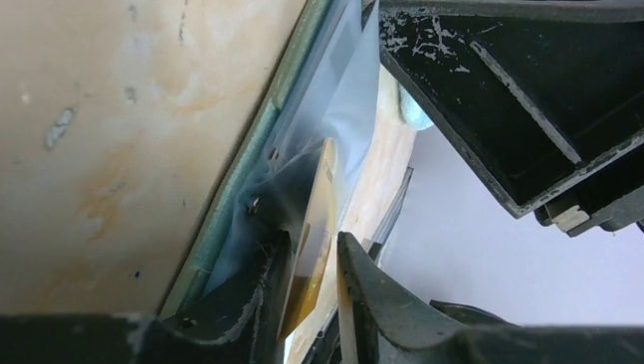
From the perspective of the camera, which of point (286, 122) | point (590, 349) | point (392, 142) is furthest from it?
point (392, 142)

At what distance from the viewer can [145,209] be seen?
0.078 m

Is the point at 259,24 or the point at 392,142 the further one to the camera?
the point at 392,142

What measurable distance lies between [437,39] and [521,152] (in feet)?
0.146

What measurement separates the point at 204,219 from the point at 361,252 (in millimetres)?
50

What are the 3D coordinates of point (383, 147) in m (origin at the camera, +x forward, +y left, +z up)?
(0.332, -0.047, 0.026)

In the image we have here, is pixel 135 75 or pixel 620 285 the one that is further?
pixel 620 285

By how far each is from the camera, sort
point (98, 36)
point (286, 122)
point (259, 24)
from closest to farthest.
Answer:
point (98, 36), point (259, 24), point (286, 122)

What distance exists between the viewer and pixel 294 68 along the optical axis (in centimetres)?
11.7

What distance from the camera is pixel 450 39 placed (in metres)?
0.131

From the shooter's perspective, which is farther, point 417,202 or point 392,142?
point 417,202

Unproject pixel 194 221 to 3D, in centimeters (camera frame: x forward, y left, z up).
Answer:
(9.6, 2.9, -0.9)

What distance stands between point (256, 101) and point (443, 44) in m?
0.064

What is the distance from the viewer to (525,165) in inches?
5.44

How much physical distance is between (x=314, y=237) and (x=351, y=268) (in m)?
0.022

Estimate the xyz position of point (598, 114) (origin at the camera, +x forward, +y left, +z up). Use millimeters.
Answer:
(127, -81, 20)

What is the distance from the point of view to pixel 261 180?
11.7 centimetres

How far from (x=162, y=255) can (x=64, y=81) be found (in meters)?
0.045

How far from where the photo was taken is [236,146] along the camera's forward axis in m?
0.104

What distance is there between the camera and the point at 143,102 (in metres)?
0.068

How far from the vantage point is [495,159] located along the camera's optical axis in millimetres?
141

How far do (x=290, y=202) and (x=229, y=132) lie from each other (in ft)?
0.132

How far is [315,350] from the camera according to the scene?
32.8cm
